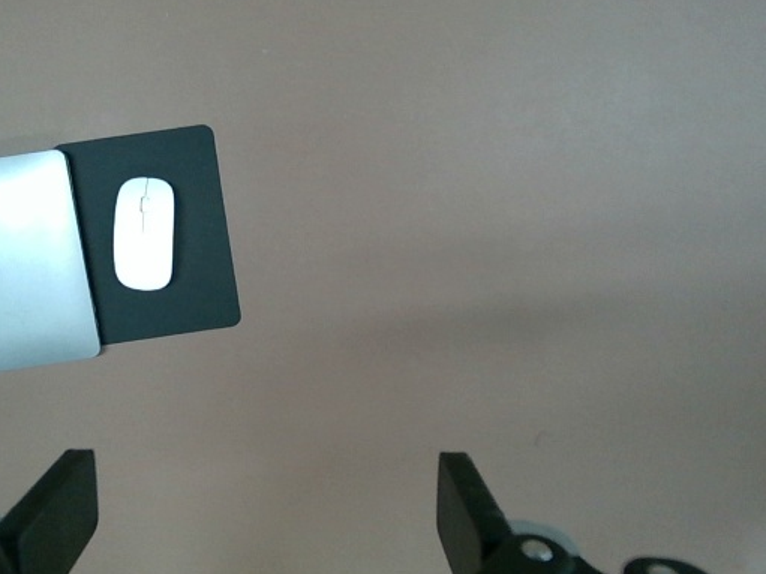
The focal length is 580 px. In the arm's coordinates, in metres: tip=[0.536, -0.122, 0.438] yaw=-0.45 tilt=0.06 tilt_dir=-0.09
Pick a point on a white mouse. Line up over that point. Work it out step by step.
White mouse: pixel (144, 234)
Spot straight below the gripper: (271, 294)
Offset right in the picture ≈ -0.123 m
Offset up in the picture ≈ 0.066 m
Picture right, in the arm's axes = (cos(yaw), sin(yaw)) = (cos(-0.45), sin(-0.45)) = (0.900, -0.435)
Picture up, in the arm's axes = (-sin(yaw), cos(yaw)) = (0.435, 0.900)
Move = offset right × picture right + offset up × picture up = -0.123 × (0.900, -0.435) + 0.066 × (0.435, 0.900) = (-0.082, 0.113) m
New position = tip + move = (0.536, -0.122) + (-0.082, 0.113) = (0.454, -0.009) m
Length of the move = √((-0.082)² + 0.113²) = 0.140 m
Already lined up (within 0.02 m)? 0.140 ≥ 0.02, so no
